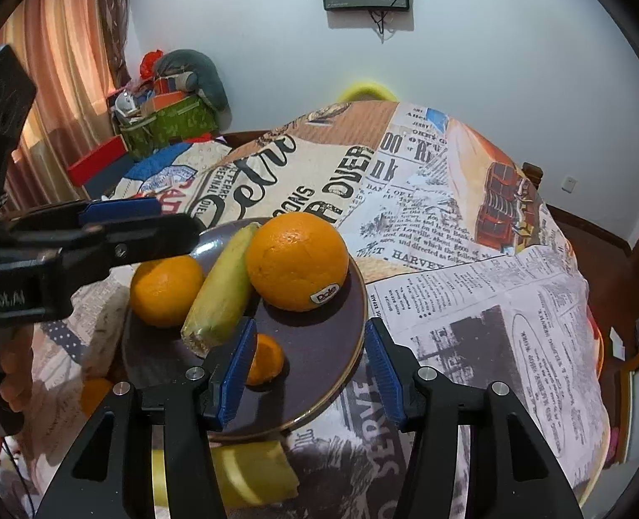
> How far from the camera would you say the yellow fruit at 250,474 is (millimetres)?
The depth is 86 millimetres.
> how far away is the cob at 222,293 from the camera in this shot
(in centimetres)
16.2 centimetres from the camera.
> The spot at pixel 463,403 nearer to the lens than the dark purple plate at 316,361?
Yes
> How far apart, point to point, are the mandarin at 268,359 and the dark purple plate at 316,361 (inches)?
Approximately 1.3 inches.
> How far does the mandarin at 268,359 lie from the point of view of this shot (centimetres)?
13.6 centimetres.
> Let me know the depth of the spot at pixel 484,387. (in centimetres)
That's 13.4 centimetres.
